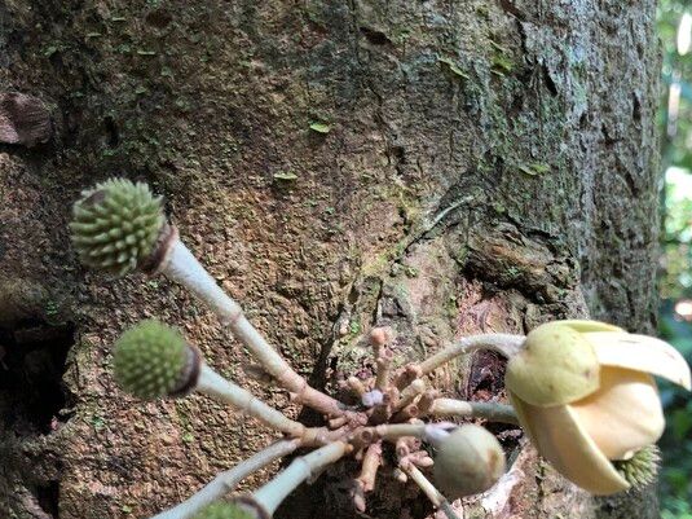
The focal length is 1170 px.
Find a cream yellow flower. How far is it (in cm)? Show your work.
Pixel: (591, 396)
Endpoints: (578, 321), (609, 493)
Span in the image = √((609 − 578)² + (493 − 321)²) = 175 px
Real span ≈ 2.9 cm
Distance from the camera = focal length × real span / span in the image = 1170 × 2.9 / 175 = 19.4 cm
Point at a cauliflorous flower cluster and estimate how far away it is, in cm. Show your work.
Pixel: (395, 407)
Endpoints: (120, 386), (653, 438)
Span in the image = √((653 − 120)² + (438 − 386)²) = 536 px
Real span ≈ 8.9 cm
Distance from the camera = focal length × real span / span in the image = 1170 × 8.9 / 536 = 19.4 cm
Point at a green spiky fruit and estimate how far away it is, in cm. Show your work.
Pixel: (117, 225)
Endpoints: (88, 267), (144, 184)
Span in the image = √((144 − 88)² + (267 − 184)²) = 100 px
Real span ≈ 1.6 cm
Distance from the camera = focal length × real span / span in the image = 1170 × 1.6 / 100 = 18.7 cm
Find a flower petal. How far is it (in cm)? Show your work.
Pixel: (569, 448)
Endpoints: (511, 395), (616, 492)
Span in the image = √((616 − 511)² + (492 − 395)²) = 143 px
Real span ≈ 2.4 cm
Distance from the camera = focal length × real span / span in the image = 1170 × 2.4 / 143 = 19.6 cm
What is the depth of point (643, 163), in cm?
29.0
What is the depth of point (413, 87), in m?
0.225
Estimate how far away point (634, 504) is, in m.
0.306
